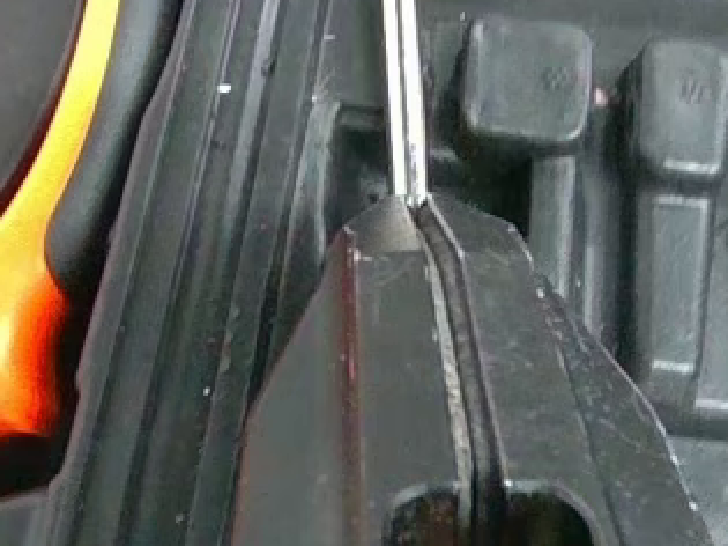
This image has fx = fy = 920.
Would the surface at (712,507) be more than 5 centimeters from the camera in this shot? yes
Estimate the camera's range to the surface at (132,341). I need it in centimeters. 10.4 centimeters
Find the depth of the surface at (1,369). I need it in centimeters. 10.4 centimeters
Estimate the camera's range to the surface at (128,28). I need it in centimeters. 11.8 centimeters
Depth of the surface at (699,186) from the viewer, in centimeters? 11.4 centimeters
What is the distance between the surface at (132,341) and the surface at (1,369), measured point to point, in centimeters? 1.5 centimeters
